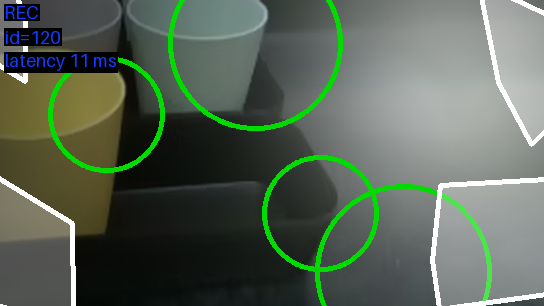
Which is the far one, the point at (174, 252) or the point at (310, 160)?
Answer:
point at (310, 160)
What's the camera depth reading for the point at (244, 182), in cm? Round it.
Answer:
37
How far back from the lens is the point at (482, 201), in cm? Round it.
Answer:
41
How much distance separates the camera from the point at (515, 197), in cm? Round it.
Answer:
41
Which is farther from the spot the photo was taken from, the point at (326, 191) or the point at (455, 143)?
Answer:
point at (455, 143)
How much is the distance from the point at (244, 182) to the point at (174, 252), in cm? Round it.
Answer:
9
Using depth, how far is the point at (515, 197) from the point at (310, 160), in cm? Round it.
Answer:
14
